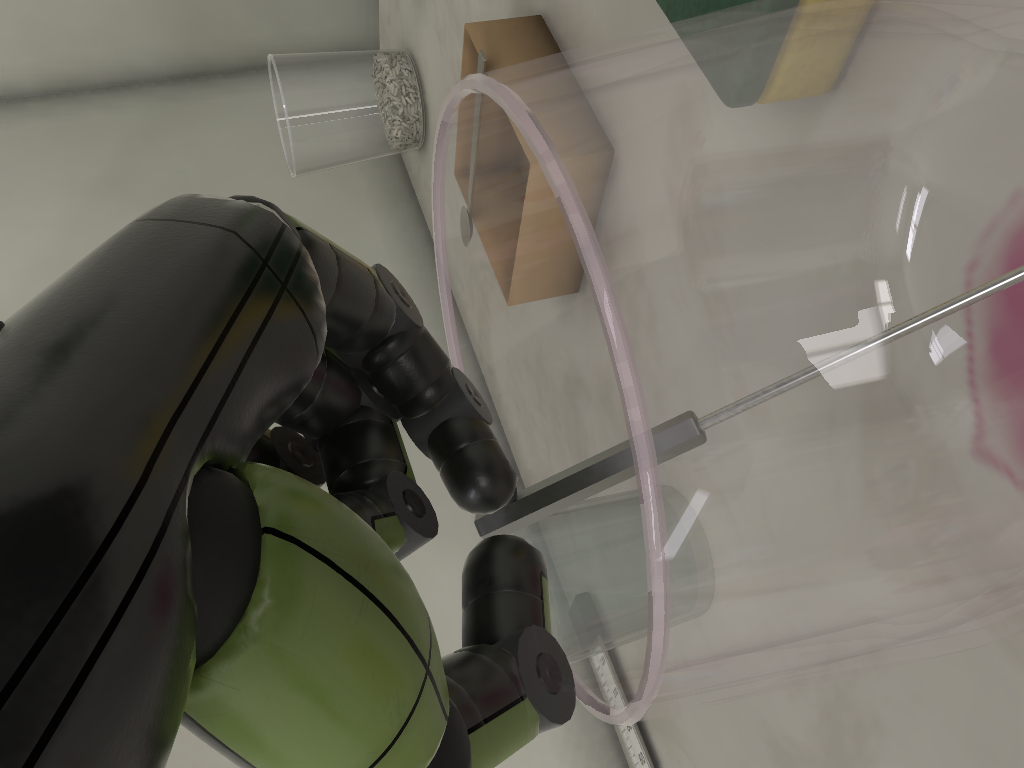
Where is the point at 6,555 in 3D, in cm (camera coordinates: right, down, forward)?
(-4.0, 1.4, 7.4)

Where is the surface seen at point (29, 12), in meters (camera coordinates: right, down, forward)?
(-0.419, -0.323, 0.807)

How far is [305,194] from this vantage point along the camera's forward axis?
0.839 metres

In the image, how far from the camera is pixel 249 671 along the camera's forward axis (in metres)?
0.096

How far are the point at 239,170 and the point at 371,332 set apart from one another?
2.410ft

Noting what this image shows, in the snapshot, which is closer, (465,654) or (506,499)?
(465,654)

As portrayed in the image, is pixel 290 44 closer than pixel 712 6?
No

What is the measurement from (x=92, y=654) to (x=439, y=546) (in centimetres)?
59.7

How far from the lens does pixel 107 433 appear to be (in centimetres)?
8.7

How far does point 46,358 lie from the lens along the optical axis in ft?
0.309

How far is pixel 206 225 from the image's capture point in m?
0.124

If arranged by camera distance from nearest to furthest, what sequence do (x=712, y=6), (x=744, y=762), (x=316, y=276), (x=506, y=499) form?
(x=316, y=276)
(x=506, y=499)
(x=712, y=6)
(x=744, y=762)

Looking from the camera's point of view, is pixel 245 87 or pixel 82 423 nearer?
pixel 82 423

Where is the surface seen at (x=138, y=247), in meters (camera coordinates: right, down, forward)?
(-0.047, -0.017, 0.117)

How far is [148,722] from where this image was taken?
80mm

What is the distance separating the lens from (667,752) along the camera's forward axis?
20.28 inches

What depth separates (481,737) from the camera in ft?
0.435

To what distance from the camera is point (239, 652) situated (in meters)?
0.095

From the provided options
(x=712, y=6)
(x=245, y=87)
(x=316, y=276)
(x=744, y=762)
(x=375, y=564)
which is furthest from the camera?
(x=245, y=87)

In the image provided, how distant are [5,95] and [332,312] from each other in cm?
87.0

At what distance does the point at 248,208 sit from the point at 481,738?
0.082m
